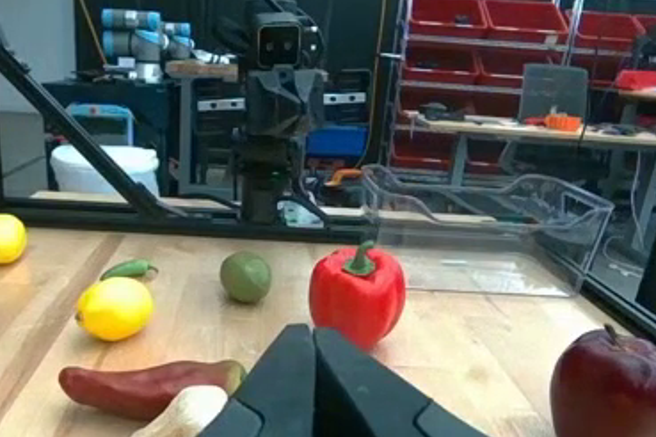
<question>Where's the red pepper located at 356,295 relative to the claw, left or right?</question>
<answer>Right</answer>
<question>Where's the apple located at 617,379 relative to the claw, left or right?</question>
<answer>Right</answer>
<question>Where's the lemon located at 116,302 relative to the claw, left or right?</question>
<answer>Left</answer>
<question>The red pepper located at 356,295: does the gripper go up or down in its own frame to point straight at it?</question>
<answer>Down</answer>
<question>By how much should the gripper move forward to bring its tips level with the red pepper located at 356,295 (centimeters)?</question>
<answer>32.8 centimeters</answer>
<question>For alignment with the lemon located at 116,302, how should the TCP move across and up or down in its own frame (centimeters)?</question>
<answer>Left 12.9 centimeters, down 14.8 centimeters</answer>
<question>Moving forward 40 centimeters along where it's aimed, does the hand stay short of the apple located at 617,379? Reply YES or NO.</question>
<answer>NO</answer>
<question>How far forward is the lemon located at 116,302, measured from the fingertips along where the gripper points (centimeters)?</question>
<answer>32.7 centimeters</answer>
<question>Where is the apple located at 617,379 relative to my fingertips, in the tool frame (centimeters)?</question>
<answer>Right 20.2 centimeters, down 13.8 centimeters, forward 20.0 centimeters</answer>
